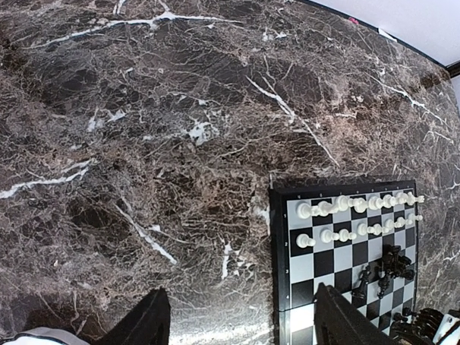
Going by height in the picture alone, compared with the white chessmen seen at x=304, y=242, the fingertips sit lower.
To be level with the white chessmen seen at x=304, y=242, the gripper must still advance 15.6 centimetres.
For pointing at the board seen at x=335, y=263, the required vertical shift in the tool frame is down.
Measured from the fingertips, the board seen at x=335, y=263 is 24.4 centimetres away.
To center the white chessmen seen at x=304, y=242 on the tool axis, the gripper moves 7.3 centimetres right and 10.6 centimetres down.
